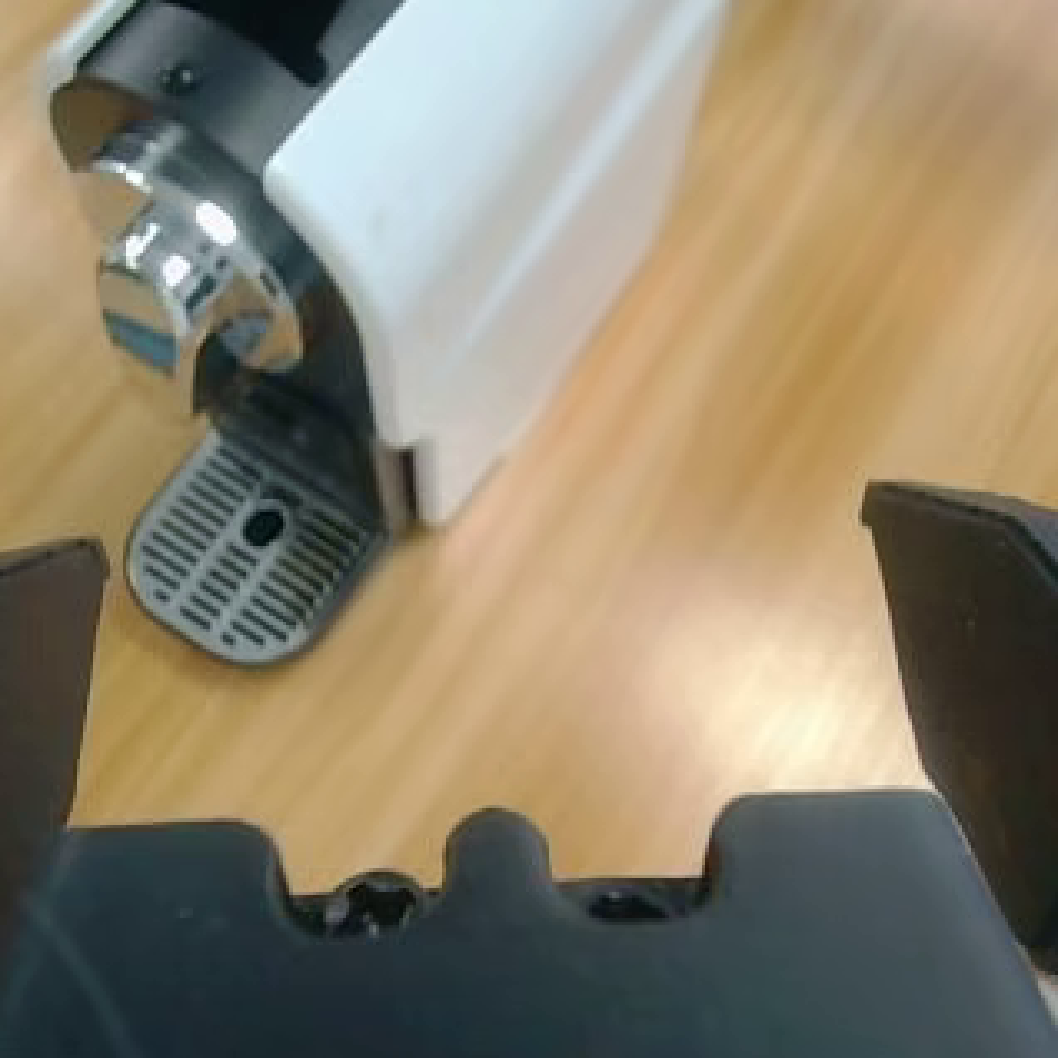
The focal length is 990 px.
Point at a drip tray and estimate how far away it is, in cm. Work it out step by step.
Position in the image: (247, 560)
Edges: (153, 503), (334, 614)
Size in pixels = sqrt((334 - 153)**2 + (614 - 503)**2) = 212 px
Actual size ~ 8.1 cm
Depth = focal length * actual size / size in pixels = 990 * 8.1 / 212 = 37.8 cm
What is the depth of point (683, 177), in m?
0.450
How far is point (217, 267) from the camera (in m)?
0.226
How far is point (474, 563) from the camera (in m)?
0.398
